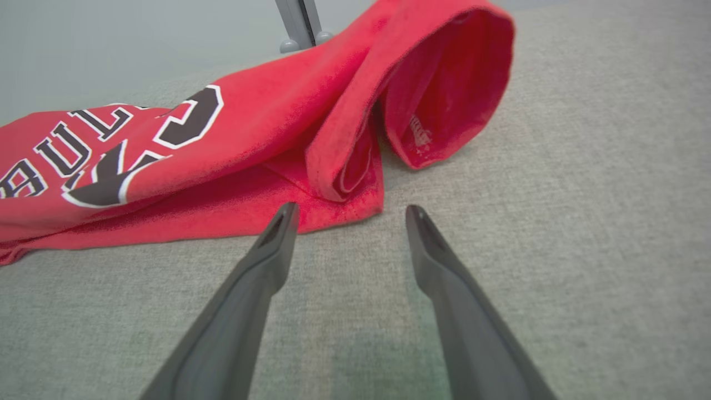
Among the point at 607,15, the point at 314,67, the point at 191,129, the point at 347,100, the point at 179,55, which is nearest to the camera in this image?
the point at 347,100

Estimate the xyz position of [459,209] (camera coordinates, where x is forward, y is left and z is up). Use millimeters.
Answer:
(124, -48, -6)

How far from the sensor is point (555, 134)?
14.0 cm

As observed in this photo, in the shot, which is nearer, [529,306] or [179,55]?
[529,306]

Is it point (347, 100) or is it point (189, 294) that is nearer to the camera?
point (347, 100)

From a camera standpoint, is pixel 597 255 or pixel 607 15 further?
pixel 607 15

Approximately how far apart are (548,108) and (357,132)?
0.418 feet

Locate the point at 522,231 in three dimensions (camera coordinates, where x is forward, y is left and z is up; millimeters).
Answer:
(114, -72, -15)

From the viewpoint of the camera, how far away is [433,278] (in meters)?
0.078

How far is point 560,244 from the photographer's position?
0.357ft

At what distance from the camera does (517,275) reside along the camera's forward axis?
10.5cm

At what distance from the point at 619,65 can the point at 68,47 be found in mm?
829

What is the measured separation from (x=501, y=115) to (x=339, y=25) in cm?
43.2

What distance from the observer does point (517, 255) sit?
10.9 centimetres

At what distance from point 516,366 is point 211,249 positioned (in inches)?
5.20

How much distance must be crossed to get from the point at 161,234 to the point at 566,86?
245 millimetres

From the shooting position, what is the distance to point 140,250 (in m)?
0.142

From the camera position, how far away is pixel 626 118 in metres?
0.139

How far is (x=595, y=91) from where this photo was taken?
0.153 meters

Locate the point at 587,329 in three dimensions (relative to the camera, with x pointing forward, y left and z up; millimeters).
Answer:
(92, -83, -47)

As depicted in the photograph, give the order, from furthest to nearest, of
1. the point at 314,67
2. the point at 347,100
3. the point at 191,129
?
the point at 191,129
the point at 314,67
the point at 347,100

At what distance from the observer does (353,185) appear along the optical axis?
11.4 cm

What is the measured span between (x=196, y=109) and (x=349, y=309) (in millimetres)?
130
